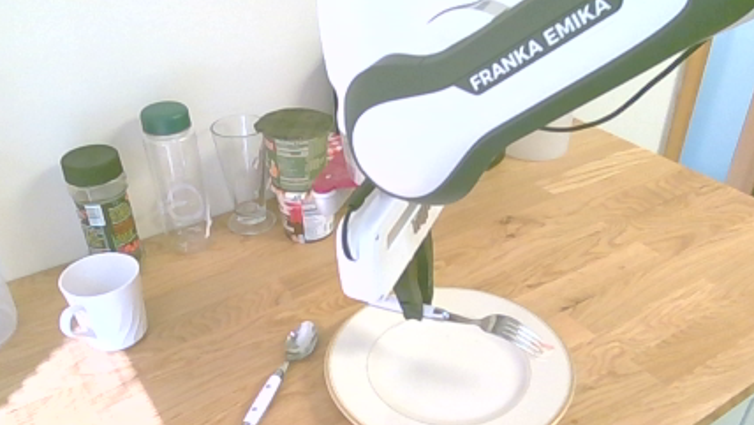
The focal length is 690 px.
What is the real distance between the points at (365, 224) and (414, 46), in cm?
15.8
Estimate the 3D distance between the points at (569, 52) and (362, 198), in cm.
23.3
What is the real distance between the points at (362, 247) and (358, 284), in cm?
3.7
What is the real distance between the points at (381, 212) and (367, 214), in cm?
1.1
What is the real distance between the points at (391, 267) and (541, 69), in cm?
26.0
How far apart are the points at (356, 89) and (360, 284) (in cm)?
18.5
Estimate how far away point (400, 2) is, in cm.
47.3
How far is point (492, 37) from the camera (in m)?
0.36
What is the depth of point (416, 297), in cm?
67.5
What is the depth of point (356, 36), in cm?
48.6
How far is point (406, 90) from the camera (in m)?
0.40
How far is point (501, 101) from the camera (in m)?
0.38
